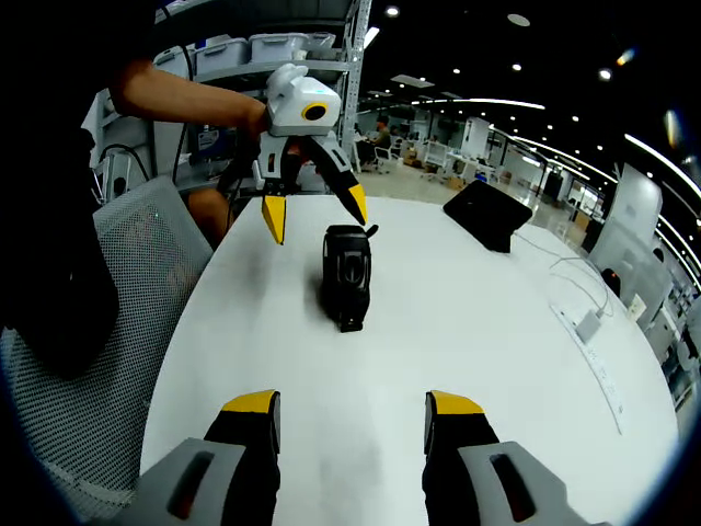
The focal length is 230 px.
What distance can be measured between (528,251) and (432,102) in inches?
230.50

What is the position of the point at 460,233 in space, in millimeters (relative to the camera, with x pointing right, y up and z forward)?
(243, 103, 477)

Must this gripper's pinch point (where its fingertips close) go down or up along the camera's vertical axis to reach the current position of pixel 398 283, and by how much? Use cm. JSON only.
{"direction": "up", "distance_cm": 5.7}

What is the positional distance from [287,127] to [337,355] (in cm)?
24.2

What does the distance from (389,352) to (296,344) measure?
0.300ft

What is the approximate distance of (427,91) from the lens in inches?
155.67

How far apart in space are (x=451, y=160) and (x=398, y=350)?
4.692m

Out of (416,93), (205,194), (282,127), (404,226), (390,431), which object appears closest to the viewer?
(390,431)

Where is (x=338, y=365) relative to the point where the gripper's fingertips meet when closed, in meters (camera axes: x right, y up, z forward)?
(-0.016, -0.016, 0.077)

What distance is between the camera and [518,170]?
3731 mm

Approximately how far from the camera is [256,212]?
45.8 centimetres

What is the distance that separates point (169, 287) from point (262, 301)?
0.146 meters

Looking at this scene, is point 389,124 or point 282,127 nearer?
point 282,127

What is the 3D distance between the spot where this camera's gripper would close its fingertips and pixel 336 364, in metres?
0.082

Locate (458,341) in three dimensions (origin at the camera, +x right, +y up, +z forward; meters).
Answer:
(0.120, -0.070, 0.238)

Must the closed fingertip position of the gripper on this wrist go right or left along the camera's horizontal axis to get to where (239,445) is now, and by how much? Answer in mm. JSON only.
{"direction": "left", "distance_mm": 42}

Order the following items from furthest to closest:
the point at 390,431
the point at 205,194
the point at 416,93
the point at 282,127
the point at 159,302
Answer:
the point at 416,93, the point at 205,194, the point at 159,302, the point at 282,127, the point at 390,431

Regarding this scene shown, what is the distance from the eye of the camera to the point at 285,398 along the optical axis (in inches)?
6.66

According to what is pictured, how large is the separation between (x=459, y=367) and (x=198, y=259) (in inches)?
15.37

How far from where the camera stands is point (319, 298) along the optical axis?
269 mm

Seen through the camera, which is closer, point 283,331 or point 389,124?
point 283,331

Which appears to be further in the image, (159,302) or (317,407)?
(159,302)

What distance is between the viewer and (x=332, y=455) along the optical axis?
0.447 feet

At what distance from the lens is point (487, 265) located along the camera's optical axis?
38.4 centimetres

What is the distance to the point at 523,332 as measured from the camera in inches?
10.02

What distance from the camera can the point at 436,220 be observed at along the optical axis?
1.688ft

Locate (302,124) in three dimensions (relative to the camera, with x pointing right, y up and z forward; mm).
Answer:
(-54, 169, 207)
